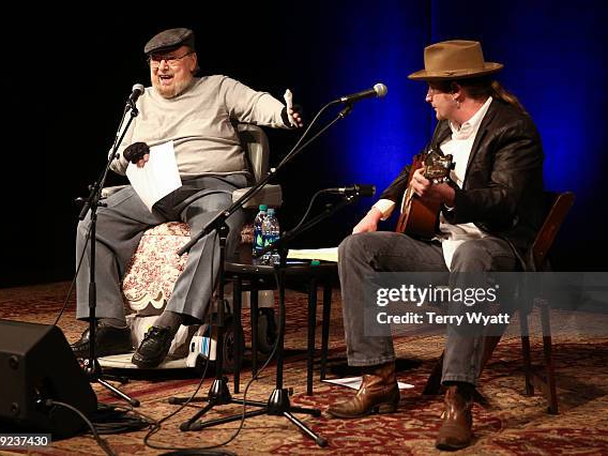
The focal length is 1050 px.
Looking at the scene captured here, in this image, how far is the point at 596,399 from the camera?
368cm

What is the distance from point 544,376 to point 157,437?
1.35 metres

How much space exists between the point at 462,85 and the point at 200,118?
61.2 inches

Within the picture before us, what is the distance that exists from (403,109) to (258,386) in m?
3.74

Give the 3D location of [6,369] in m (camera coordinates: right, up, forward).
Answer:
(-0.82, -0.39, 2.89)

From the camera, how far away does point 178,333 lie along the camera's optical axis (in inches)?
172

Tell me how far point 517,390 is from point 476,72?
46.2 inches

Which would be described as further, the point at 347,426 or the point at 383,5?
the point at 383,5

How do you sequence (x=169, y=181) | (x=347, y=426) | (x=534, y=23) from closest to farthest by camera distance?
(x=347, y=426) < (x=169, y=181) < (x=534, y=23)

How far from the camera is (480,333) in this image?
126 inches

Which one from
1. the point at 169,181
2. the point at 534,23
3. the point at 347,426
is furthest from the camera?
the point at 534,23

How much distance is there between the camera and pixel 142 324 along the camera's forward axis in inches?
176

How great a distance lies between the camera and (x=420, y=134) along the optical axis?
7.30m

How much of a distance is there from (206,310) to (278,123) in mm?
931

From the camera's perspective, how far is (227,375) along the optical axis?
427cm

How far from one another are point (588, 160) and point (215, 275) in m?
3.01

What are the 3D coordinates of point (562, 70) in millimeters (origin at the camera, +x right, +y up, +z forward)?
(1579, 965, 6420)

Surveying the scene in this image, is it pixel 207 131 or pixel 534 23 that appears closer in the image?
pixel 207 131

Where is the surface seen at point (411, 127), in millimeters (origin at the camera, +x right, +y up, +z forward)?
(749, 697, 7320)

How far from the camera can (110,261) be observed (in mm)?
4470

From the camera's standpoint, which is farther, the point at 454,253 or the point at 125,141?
the point at 125,141

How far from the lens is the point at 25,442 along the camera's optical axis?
121 inches

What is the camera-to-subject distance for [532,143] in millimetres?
3470
